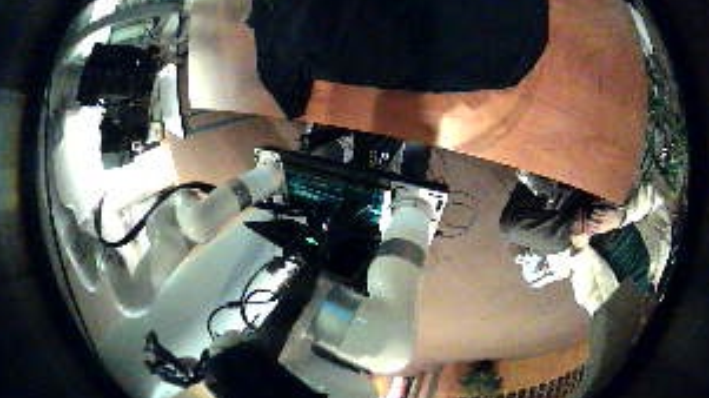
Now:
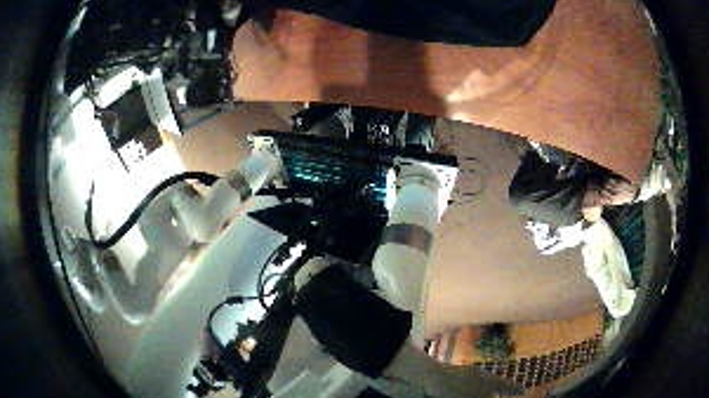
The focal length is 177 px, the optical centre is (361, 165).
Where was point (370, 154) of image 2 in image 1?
[369, 177]
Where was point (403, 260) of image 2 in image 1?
[397, 274]
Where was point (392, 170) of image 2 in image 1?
[388, 193]
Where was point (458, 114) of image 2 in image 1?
[449, 144]
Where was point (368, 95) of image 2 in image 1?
[375, 123]
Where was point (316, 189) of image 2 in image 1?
[313, 208]
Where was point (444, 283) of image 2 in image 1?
[429, 319]
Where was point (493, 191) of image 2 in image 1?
[483, 226]
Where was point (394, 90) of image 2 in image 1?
[398, 121]
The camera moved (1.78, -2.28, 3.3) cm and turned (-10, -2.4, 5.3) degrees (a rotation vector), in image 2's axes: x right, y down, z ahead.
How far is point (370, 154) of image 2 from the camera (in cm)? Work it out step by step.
In image 1: (369, 177)
Lens distortion: small
Without the rotation = (369, 177) rotated by (10, 2.4, -5.3) degrees = (376, 145)
Shift in y = 145 − 154 = -9 px, too small to triangulate
Depth by eye ≈ 38.8 cm
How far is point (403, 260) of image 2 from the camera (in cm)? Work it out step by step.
In image 1: (397, 274)
Lens distortion: too large to triangulate
Depth by eye ≈ 22.9 cm
